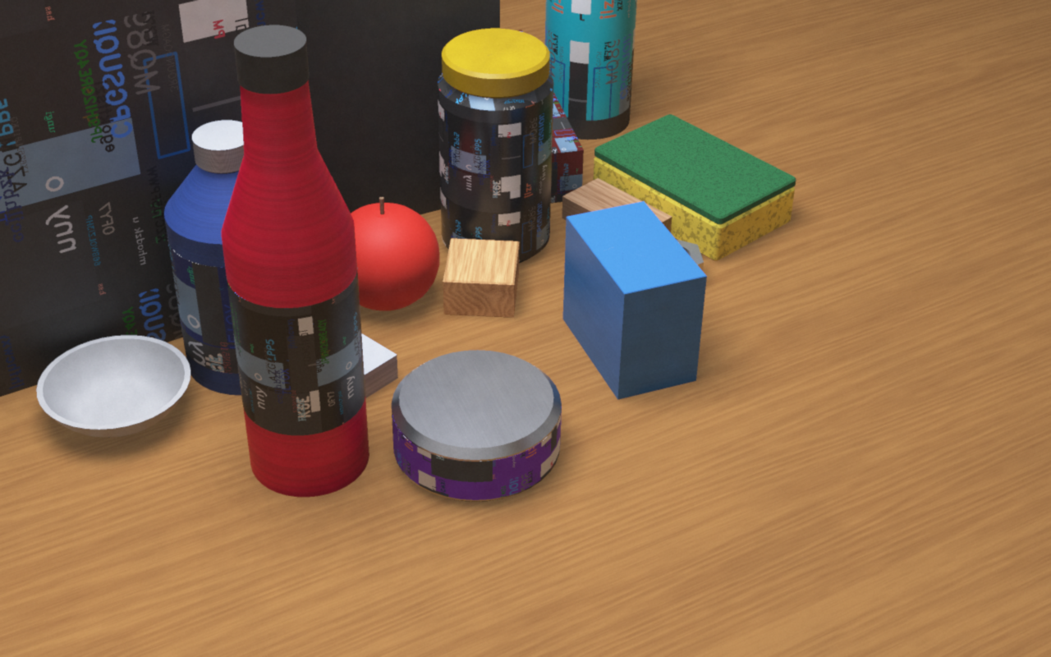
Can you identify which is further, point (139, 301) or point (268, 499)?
point (139, 301)

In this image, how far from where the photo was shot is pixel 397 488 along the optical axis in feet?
2.47

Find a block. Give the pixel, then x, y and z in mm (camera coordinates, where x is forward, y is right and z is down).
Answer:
(633, 299), at (773, 55, -15)

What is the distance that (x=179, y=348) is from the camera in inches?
33.16

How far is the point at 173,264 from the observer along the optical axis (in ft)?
2.56

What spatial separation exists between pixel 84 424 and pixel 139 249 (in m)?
0.10

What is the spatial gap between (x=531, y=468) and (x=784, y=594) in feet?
0.44

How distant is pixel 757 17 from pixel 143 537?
0.69m

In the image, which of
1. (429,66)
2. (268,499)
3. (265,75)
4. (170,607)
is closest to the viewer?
(265,75)

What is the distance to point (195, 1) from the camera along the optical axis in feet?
2.45

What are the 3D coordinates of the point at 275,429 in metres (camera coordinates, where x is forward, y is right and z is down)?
(0.723, -0.119, 0.048)

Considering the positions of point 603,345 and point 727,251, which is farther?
point 727,251

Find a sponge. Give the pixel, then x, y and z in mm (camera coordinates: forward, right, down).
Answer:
(698, 184), at (927, 106, -88)

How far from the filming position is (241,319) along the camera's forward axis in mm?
693

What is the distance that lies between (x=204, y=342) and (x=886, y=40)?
0.62m

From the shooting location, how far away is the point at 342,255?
26.77 inches

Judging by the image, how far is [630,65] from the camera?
102.0 centimetres

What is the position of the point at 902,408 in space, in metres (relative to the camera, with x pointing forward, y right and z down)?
(0.808, 0.201, 0.043)

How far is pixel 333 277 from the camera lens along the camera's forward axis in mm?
680
